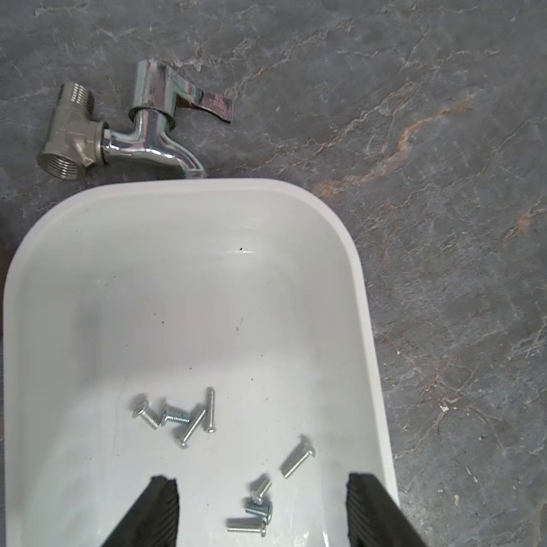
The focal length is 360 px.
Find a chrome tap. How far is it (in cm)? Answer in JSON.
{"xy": [84, 144], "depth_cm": 20.9}
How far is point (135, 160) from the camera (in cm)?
22.4
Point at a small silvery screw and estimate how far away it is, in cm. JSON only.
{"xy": [303, 451], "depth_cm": 21.8}
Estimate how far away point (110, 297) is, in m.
0.215
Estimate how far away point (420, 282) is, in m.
0.256
